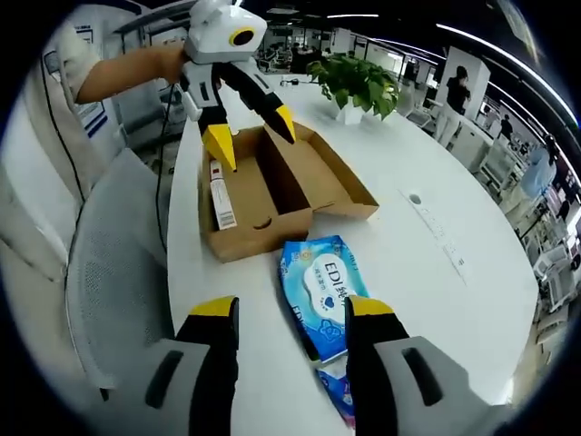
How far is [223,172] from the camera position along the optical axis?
448mm

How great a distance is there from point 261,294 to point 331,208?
0.558ft

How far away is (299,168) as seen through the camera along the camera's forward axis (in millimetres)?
396

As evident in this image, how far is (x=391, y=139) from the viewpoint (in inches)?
25.76

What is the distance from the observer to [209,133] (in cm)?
15.4

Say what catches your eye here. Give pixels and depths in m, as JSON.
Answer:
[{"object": "white table", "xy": [426, 272], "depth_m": 0.304}]

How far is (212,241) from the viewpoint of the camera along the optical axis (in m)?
0.246

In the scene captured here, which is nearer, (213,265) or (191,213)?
(213,265)

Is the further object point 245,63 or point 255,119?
point 255,119

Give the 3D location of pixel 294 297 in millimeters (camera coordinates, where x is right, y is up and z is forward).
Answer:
(4, -111, 239)

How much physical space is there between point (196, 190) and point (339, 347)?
16.59 inches

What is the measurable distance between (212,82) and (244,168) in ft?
1.015

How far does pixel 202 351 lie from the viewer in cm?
5.2

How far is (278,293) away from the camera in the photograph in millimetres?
279

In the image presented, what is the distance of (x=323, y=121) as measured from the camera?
0.692 metres

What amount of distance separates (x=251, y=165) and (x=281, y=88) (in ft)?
2.879

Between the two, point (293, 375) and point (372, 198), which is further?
point (372, 198)

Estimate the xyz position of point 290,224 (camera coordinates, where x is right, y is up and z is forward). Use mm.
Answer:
(-2, -15, 280)
